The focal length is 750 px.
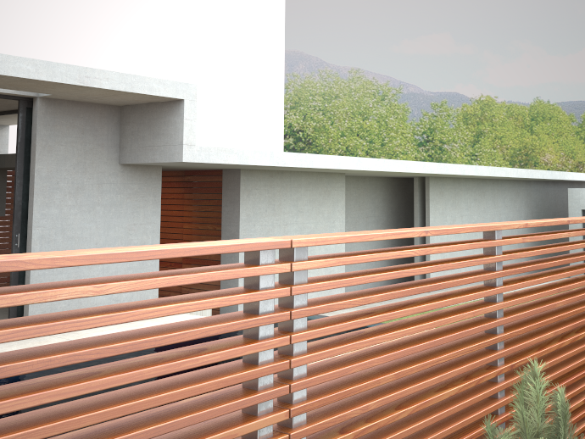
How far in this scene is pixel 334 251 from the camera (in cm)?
1637

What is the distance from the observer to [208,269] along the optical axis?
256 centimetres

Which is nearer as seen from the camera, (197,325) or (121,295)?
(197,325)

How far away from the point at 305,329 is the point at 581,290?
3.17 m

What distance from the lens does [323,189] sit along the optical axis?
1602 cm

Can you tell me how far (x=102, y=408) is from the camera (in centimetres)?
220

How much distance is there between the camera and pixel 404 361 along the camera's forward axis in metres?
3.53

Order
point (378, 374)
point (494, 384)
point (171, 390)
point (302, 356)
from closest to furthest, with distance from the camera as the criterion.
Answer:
point (171, 390), point (302, 356), point (378, 374), point (494, 384)

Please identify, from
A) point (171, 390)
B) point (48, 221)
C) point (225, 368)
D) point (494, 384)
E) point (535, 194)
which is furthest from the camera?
point (535, 194)

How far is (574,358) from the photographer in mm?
5170

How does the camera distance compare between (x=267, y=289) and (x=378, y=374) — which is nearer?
(x=267, y=289)

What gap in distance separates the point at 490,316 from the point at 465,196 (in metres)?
17.2

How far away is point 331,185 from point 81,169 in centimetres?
619

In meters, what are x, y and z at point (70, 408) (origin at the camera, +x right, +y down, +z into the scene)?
(-0.61, 0.51, 2.20)

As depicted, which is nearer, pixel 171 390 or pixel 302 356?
pixel 171 390

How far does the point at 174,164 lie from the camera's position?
1226 centimetres

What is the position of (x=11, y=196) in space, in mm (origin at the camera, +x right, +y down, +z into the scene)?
(-5953, -523, 16348)

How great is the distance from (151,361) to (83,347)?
0.28 m

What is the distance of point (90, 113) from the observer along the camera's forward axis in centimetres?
1154

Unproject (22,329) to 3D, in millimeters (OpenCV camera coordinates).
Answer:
(-676, 270, 1979)

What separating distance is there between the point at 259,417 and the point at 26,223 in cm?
922

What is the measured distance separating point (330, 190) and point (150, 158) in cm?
557

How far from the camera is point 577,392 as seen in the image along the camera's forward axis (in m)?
5.04
